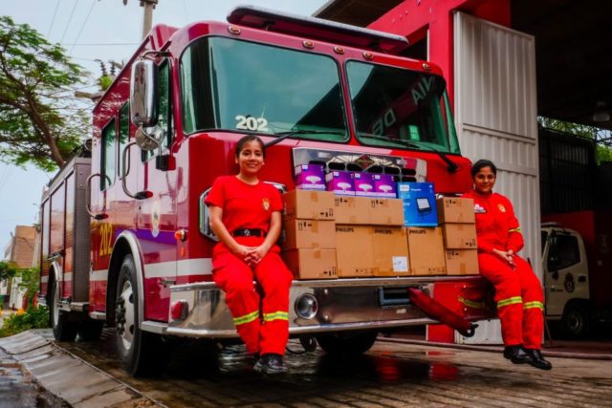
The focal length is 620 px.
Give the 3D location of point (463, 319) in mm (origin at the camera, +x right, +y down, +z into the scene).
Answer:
(1131, 832, 4492)

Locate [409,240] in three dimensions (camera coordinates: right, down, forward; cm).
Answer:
(74, 26, 448)

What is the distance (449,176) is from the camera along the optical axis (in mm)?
5082

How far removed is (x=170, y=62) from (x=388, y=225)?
1992 millimetres

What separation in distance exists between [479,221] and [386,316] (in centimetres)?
121

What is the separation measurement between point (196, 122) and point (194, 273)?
1.05 metres

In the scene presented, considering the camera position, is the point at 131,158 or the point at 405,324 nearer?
the point at 405,324

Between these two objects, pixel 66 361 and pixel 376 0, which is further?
pixel 376 0

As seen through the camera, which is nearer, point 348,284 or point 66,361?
point 348,284

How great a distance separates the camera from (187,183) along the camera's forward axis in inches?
167

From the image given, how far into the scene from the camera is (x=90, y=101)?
58.7 feet

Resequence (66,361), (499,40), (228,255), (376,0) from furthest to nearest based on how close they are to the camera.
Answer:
1. (376,0)
2. (499,40)
3. (66,361)
4. (228,255)

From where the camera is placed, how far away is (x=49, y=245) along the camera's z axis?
392 inches

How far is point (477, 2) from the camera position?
7.63m

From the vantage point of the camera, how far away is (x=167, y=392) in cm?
454

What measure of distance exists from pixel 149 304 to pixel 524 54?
625 centimetres

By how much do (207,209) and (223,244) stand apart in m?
0.29

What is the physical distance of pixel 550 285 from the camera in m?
11.1

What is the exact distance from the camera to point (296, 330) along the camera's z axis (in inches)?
155

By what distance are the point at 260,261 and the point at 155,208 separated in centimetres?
127

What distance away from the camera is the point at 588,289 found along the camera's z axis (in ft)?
38.0

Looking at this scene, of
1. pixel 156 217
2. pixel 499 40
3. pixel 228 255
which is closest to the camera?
pixel 228 255

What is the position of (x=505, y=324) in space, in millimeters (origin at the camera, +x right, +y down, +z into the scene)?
(1428, 863, 4473)
